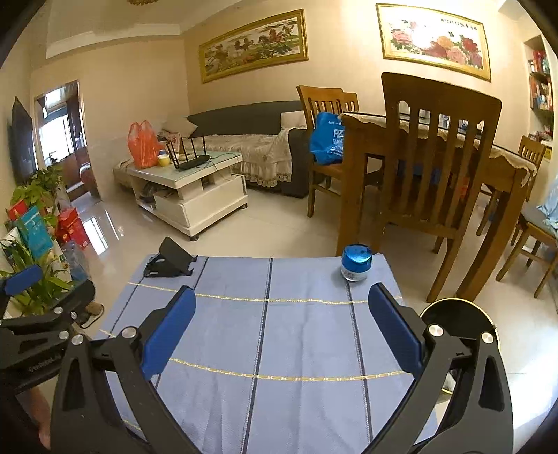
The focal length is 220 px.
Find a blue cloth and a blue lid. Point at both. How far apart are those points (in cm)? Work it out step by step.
Blue cloth: at (279, 332), depth ≈ 33.5 cm
Blue lid: at (356, 263), depth ≈ 39.8 cm
Gap in the image plane ≈ 18.6 cm
Depth gap = 39.8 − 33.5 = 6.3 cm
Distance = √(gap in the image plane² + depth gap²) = √(18.6² + 6.3²) = 19.6 cm
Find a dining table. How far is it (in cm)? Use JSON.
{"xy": [436, 154], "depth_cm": 55.9}
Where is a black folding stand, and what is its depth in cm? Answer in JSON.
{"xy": [172, 260], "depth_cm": 44.8}
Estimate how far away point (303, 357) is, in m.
0.29
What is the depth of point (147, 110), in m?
2.57
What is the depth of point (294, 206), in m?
1.71
